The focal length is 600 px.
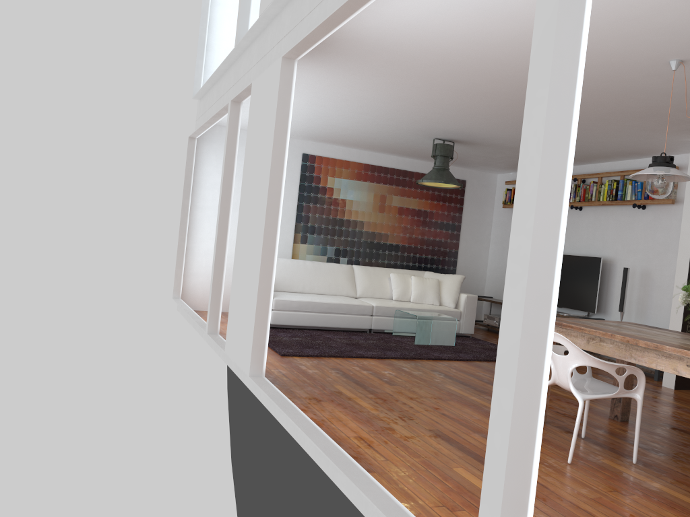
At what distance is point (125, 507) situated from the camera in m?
7.27

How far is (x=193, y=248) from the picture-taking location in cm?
798

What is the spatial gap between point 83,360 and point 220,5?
508 cm

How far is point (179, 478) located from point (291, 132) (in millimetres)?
4830

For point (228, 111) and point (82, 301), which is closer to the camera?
point (228, 111)

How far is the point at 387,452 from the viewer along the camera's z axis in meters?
3.23

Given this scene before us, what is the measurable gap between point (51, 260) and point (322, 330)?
385 cm

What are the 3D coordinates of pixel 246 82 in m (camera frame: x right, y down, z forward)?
(-0.86, -1.54, 5.22)

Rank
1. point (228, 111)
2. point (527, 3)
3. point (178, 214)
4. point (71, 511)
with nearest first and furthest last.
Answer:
point (527, 3), point (228, 111), point (71, 511), point (178, 214)

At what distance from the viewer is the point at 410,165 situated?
9.16 m

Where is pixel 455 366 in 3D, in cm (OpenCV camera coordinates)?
(111, 108, 596)

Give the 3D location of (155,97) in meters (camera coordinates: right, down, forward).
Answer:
(-2.83, -2.42, 8.95)

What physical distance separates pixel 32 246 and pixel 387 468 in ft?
21.8

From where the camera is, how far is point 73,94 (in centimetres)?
817

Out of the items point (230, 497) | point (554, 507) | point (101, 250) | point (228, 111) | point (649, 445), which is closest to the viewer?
point (554, 507)

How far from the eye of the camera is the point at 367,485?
2324mm

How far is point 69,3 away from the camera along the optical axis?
774 centimetres

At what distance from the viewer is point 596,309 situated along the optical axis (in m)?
7.42

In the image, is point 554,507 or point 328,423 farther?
point 328,423

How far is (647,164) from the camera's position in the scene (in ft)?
23.4

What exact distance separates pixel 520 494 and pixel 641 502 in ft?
5.78

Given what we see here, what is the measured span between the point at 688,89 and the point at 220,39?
5.72m
